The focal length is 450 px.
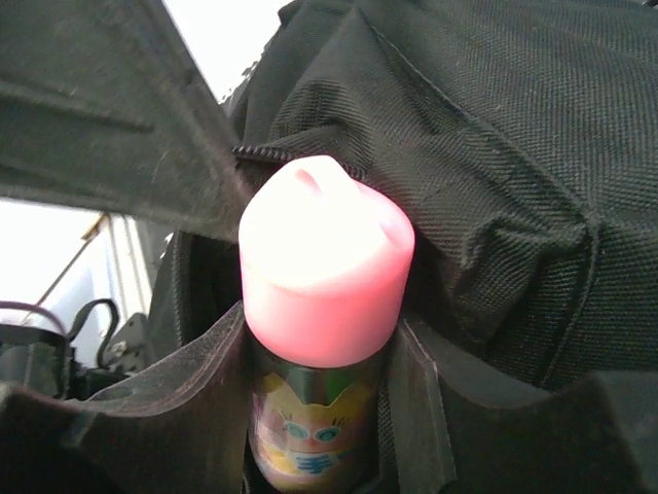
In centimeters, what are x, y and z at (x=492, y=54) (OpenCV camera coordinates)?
(4.7, -5.5, 12.8)

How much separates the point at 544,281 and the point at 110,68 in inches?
4.16

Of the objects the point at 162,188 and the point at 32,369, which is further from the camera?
the point at 32,369

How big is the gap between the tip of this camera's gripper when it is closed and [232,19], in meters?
0.465

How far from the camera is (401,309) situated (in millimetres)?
124

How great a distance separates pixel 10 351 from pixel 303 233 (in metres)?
0.321

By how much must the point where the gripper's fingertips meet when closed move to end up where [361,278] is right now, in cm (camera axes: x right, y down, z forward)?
(0.8, -1.4, -5.9)

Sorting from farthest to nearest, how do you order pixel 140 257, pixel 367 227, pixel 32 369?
pixel 140 257 → pixel 32 369 → pixel 367 227

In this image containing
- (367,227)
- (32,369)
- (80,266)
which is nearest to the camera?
(367,227)

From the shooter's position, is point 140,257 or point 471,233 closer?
point 471,233

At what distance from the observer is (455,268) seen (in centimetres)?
10.2

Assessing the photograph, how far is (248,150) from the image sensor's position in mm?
116

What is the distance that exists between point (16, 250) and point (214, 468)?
63.5 cm

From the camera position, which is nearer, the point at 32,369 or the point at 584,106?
the point at 584,106

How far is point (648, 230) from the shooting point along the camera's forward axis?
87 mm

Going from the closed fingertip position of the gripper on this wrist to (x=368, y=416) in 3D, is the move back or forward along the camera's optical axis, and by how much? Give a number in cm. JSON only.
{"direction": "back", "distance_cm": 2.4}

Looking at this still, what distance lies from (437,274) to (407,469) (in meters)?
0.048

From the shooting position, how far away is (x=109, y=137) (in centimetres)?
10.4

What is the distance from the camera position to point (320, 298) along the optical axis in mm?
91

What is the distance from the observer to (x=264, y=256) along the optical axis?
0.093 meters

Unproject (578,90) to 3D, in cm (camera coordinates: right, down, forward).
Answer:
(6.3, -3.9, 11.1)

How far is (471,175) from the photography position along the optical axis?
0.362 ft

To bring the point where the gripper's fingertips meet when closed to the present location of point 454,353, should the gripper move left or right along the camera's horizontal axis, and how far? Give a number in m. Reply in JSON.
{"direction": "right", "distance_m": 0.028}

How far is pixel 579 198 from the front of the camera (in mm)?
95

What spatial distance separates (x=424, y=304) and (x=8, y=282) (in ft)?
2.209

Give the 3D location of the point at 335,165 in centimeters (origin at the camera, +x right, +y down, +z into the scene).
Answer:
(0.2, -1.8, 10.0)
